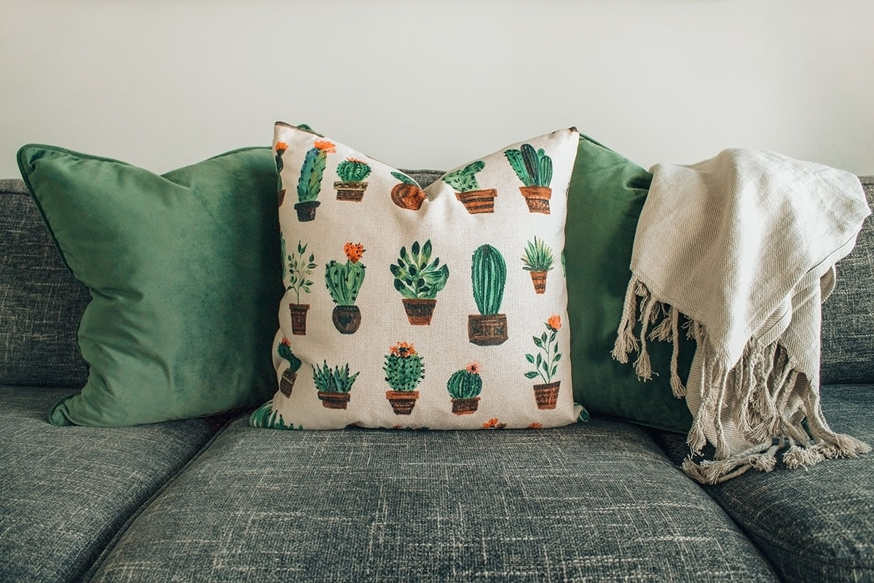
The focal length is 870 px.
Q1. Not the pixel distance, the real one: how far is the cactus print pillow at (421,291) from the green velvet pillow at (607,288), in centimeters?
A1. 30 centimeters

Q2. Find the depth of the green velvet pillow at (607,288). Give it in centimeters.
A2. 134 centimeters

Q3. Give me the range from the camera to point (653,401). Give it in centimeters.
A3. 133 centimeters

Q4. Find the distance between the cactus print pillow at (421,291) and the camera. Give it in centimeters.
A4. 125 centimeters

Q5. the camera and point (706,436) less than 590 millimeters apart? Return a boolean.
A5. False

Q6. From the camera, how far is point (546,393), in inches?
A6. 50 inches

